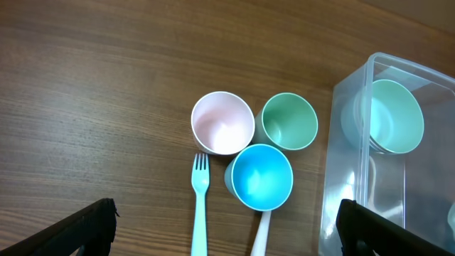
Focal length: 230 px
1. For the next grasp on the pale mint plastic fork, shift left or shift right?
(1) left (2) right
1
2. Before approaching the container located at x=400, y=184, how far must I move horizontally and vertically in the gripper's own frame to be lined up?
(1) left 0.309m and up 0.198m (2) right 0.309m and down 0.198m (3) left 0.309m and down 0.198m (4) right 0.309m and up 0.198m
2
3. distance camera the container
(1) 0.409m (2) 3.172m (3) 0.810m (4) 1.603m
1
